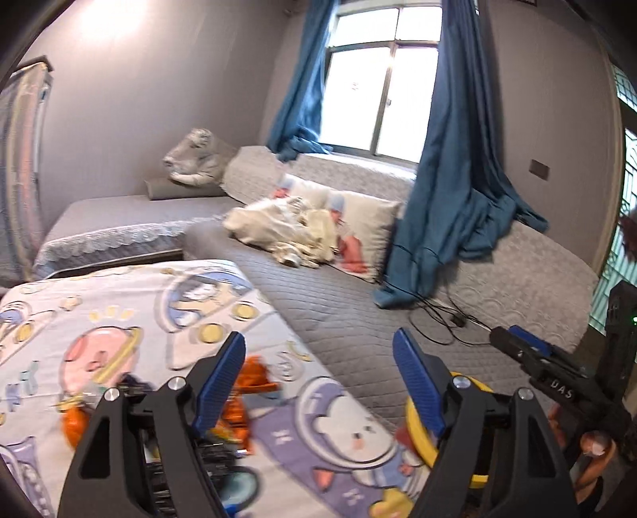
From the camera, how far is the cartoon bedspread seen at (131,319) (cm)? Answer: I'd say 35 cm.
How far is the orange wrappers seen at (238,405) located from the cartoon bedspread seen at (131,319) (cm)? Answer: Straight line: 28 cm.
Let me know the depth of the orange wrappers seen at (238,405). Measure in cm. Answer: It's roughly 25 cm from the lens.
